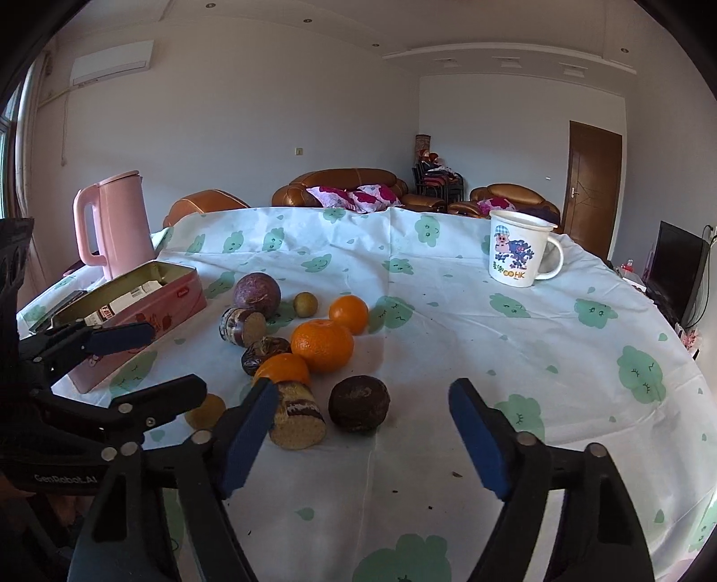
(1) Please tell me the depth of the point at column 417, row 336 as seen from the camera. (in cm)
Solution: Its depth is about 23.9 centimetres.
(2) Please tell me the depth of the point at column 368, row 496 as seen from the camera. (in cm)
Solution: Its depth is about 11.7 centimetres.
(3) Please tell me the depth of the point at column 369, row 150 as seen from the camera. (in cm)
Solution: Its depth is about 338.5 centimetres.
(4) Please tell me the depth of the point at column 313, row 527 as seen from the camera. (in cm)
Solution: Its depth is about 10.0 centimetres.
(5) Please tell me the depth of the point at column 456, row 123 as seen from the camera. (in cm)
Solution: Its depth is about 354.4 centimetres.
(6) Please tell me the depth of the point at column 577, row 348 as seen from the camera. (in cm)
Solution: Its depth is about 21.0 centimetres.
